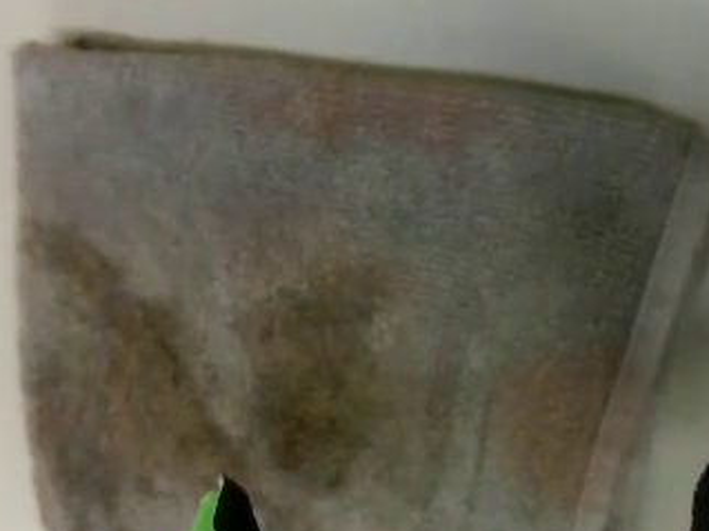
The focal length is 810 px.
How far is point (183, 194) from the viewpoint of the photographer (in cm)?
19.5

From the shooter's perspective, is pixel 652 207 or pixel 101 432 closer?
pixel 652 207

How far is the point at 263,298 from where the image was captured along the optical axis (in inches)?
7.71

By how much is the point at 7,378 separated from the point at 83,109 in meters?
0.10

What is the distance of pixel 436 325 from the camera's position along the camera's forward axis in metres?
0.18

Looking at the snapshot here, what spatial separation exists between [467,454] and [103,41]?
5.30 inches

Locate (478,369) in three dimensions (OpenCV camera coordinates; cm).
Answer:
(2.8, 2.4, 18.0)

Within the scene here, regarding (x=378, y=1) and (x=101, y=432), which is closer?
(x=378, y=1)

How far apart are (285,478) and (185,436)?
0.101ft

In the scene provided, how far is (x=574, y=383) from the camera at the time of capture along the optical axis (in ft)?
0.57

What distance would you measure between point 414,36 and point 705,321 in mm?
87

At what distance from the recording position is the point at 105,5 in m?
0.19

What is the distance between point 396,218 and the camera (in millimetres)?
178

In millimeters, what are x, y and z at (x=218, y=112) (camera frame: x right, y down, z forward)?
(-32, -35, 185)

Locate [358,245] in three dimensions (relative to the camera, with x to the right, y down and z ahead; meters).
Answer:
(0.001, -0.005, 0.183)

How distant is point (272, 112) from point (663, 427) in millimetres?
115

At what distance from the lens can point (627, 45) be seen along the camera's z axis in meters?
0.15

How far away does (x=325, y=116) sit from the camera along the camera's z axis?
0.18 m

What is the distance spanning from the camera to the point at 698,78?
14.9cm

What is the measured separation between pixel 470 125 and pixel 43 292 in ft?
0.43
